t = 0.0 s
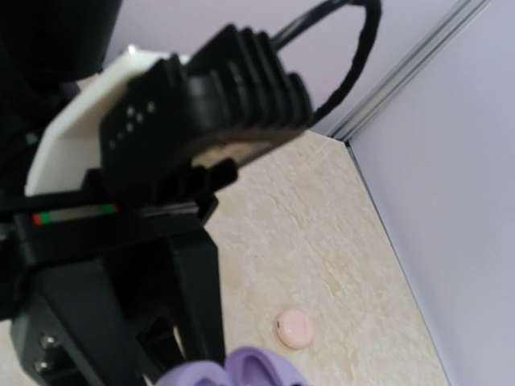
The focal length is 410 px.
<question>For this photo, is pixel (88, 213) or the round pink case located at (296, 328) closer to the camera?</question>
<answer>Should be pixel (88, 213).</answer>
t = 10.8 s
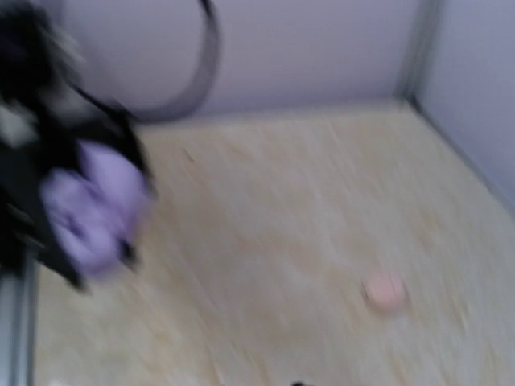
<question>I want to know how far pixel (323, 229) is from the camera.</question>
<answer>Its depth is about 21.9 inches.</answer>
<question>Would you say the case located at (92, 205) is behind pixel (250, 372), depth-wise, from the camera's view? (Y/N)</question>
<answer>N</answer>
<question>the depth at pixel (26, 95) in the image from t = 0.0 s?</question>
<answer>That's 5.9 inches.</answer>
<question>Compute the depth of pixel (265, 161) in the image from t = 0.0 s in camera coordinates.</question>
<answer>Roughly 26.2 inches from the viewpoint.</answer>
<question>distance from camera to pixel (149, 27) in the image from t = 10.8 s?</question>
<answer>Approximately 24.7 inches.</answer>
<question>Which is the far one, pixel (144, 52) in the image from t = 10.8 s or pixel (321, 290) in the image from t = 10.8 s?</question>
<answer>Pixel (144, 52) in the image from t = 10.8 s, it's more distant.</answer>
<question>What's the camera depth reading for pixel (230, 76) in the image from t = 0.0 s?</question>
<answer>Roughly 3.0 inches.</answer>
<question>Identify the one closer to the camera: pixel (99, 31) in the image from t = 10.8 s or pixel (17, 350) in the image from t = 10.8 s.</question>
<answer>It's pixel (17, 350) in the image from t = 10.8 s.</answer>
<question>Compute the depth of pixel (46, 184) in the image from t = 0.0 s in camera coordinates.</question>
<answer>Estimated at 4.8 inches.</answer>
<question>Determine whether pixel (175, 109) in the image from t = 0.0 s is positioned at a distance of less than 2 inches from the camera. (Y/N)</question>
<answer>N</answer>
